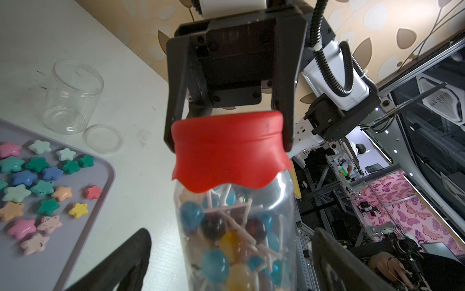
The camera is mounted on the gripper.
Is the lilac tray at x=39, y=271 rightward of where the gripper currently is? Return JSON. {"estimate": false}
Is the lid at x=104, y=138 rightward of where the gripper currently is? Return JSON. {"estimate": false}
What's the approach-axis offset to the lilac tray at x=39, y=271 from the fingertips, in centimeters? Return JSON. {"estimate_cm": 5.8}
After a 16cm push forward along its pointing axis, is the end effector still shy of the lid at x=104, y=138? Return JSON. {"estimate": true}
